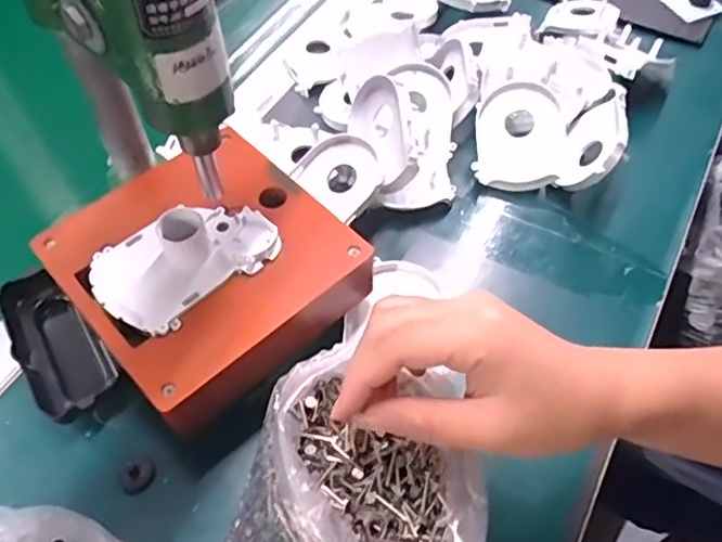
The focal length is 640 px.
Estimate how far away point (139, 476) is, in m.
0.372
